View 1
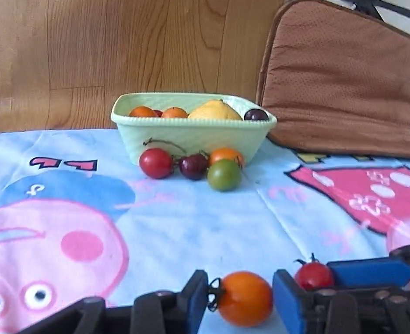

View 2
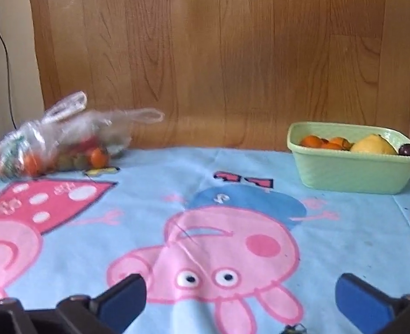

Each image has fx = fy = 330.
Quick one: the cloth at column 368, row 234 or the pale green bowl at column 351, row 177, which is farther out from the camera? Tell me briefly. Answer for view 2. That would be the pale green bowl.
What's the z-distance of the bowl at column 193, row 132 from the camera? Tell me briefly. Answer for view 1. Approximately 302 mm.
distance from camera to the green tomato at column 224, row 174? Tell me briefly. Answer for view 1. Close to 277 mm.
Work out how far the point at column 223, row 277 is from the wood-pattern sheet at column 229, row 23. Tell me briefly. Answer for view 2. It's about 404 mm.
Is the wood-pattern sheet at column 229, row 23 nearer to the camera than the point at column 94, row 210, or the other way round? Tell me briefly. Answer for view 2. The point at column 94, row 210 sits closer.
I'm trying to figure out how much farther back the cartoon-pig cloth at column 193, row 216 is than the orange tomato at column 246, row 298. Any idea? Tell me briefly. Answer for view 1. Approximately 105 mm.
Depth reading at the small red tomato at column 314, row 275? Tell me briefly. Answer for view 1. Approximately 161 mm.
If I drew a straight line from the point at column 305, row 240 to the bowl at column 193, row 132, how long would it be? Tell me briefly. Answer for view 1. Best guess: 142 mm.
